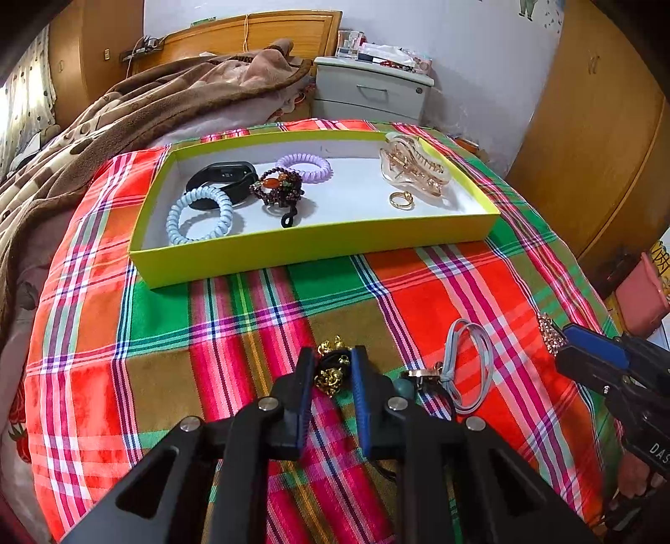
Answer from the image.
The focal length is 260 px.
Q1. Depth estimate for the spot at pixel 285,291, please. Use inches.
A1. 5.9

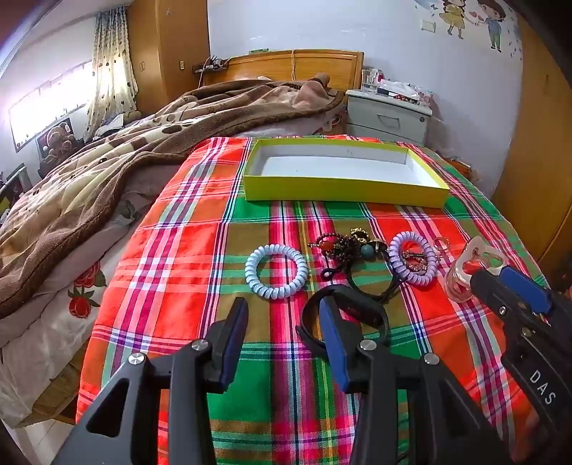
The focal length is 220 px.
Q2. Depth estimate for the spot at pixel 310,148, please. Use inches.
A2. 13.8

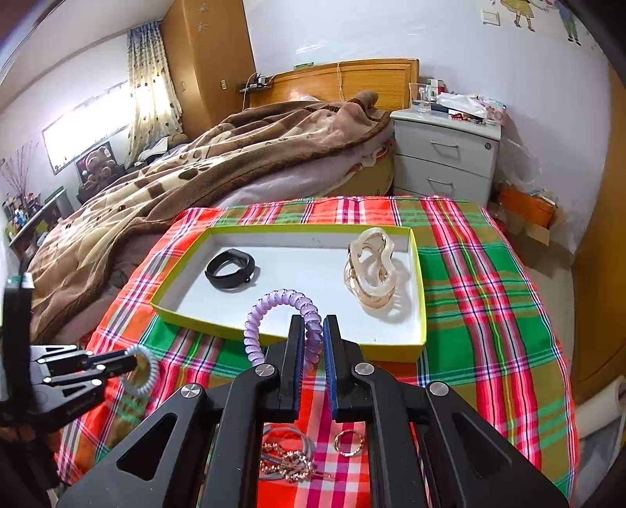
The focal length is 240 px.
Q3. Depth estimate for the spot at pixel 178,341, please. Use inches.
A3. 8.7

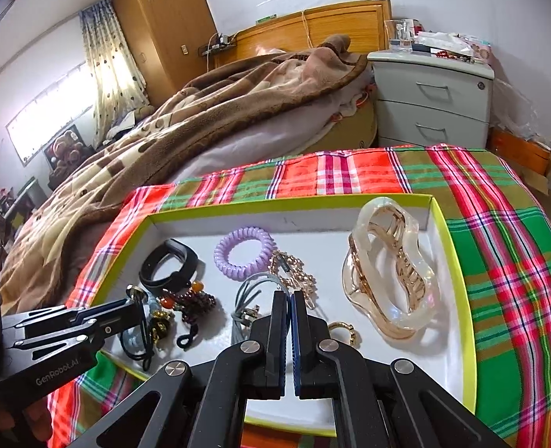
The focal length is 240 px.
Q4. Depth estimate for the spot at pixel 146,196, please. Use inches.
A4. 12.9

